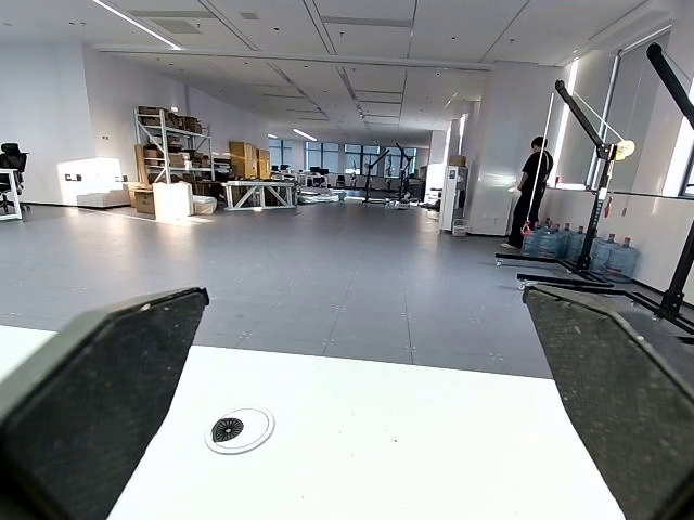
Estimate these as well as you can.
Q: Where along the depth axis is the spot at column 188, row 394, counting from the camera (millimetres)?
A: 345 mm
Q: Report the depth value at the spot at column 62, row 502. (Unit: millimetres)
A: 49 mm
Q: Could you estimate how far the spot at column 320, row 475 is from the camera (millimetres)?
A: 265 mm
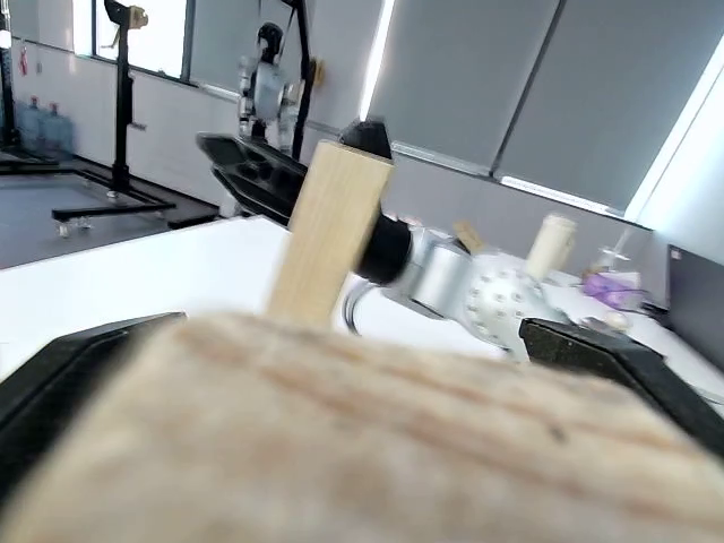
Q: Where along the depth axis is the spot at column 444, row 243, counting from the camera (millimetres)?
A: 237 mm
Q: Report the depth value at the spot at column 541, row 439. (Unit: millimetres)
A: 64 mm
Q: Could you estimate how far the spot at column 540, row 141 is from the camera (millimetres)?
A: 2134 mm
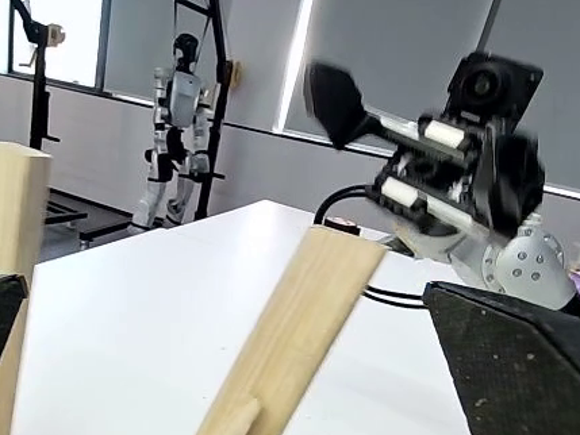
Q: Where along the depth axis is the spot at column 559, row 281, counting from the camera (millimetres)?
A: 336 mm
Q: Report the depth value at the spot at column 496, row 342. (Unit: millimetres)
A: 77 mm
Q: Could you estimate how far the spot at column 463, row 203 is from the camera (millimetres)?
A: 249 mm
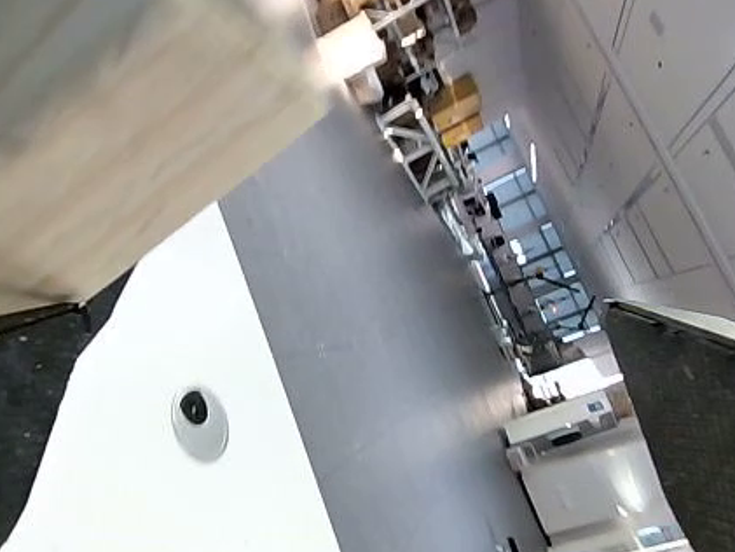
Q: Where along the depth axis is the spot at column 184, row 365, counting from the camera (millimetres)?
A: 403 mm
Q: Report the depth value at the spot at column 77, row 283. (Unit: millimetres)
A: 86 mm
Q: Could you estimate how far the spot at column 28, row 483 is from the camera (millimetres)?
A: 75 mm
